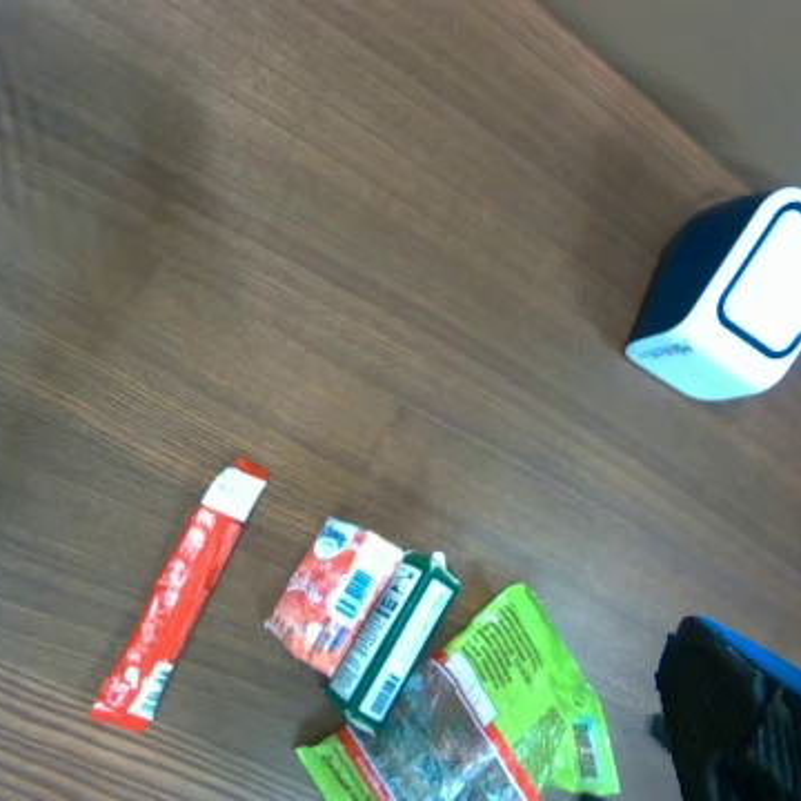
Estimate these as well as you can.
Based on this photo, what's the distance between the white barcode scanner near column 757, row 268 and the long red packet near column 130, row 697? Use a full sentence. The real-world distance between the white barcode scanner near column 757, row 268 and the long red packet near column 130, row 697 is approximately 43.9 centimetres.
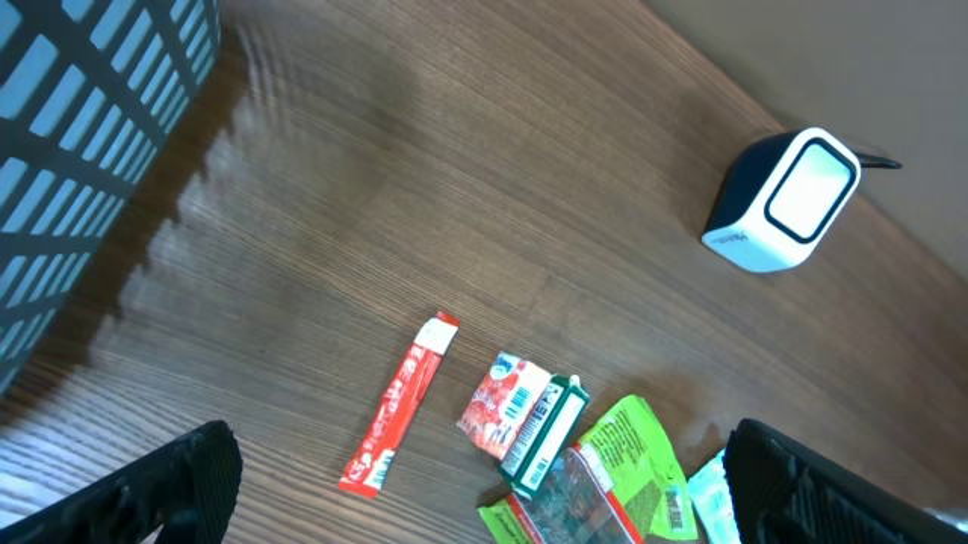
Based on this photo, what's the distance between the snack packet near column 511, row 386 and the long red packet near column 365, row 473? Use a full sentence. The real-world distance between the snack packet near column 511, row 386 and the long red packet near column 365, row 473 is approximately 13.1 centimetres.
